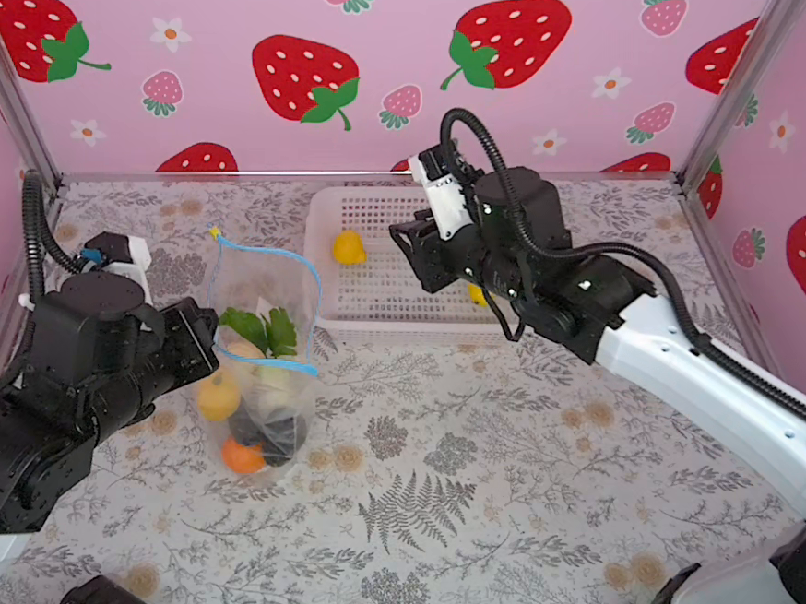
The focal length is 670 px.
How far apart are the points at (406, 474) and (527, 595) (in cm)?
19.7
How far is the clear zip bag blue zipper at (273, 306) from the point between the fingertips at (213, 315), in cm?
18.8
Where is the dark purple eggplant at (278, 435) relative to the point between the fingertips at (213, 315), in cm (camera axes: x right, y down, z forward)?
5.3, 15.8, 13.7
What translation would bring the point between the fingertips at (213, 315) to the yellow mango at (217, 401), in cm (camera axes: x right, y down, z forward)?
-2.9, 12.9, 18.4
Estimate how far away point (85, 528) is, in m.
0.853
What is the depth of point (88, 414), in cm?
47.6
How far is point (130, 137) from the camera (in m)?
1.210
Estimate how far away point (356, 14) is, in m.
1.030
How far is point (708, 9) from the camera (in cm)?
102.9
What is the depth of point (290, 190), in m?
1.231
